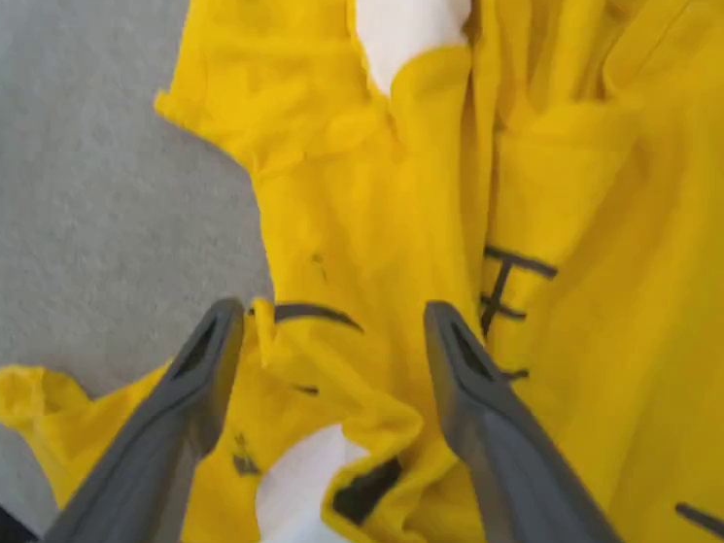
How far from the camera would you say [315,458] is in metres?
0.16

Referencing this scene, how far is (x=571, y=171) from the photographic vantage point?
0.479ft

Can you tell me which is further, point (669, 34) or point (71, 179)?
point (71, 179)

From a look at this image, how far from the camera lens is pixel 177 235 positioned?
0.651 feet

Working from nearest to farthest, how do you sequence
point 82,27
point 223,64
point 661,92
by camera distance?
point 661,92
point 223,64
point 82,27

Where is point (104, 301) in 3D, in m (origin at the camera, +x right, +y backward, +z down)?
(-0.113, -0.203, 0.013)

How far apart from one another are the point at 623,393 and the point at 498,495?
9.3 cm

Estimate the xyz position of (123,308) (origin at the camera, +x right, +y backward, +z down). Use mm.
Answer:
(-103, -201, 16)

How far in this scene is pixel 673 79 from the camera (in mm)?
168

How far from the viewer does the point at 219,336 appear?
0.304ft

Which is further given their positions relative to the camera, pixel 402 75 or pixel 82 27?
pixel 82 27

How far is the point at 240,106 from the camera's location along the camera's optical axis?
0.19 metres

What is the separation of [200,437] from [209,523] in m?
0.11

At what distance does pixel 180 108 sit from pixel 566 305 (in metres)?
0.17

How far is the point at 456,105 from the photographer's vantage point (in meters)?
0.16

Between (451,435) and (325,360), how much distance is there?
0.199 ft

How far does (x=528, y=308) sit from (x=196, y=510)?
0.14m

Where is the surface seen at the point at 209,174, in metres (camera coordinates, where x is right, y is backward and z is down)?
(-0.065, -0.200, -0.041)

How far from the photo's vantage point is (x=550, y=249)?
147 mm

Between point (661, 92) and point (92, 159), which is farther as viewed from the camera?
point (92, 159)

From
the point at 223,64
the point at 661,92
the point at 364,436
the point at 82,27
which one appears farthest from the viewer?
the point at 82,27

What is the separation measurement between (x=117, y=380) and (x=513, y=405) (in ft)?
0.57

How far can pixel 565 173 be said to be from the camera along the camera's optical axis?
0.482ft
